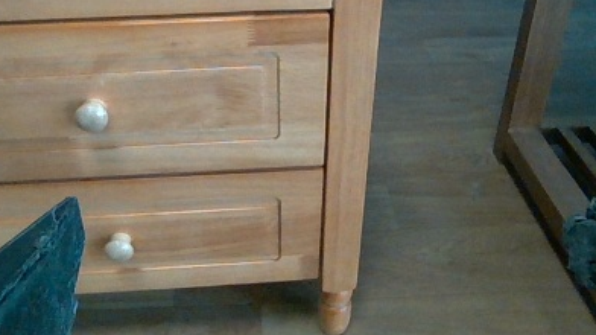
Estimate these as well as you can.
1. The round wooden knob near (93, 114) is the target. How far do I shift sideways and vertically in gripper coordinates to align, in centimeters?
Left 14.5 cm, then down 18.5 cm
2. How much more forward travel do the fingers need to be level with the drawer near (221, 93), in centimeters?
33.2 cm
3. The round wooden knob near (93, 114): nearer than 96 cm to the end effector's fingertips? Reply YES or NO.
YES
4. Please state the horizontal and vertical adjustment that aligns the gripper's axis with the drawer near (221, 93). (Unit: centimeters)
Left 4.9 cm, then down 18.1 cm
